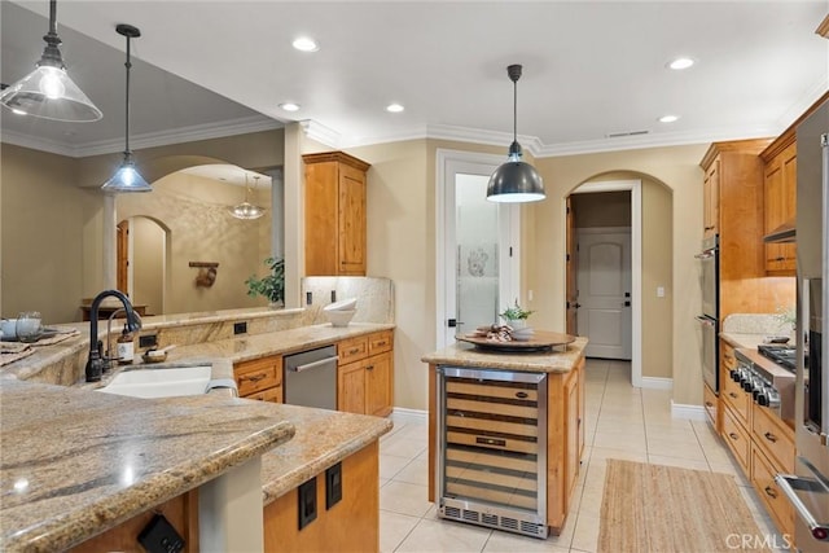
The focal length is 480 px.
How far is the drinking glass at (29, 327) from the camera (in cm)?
225.6
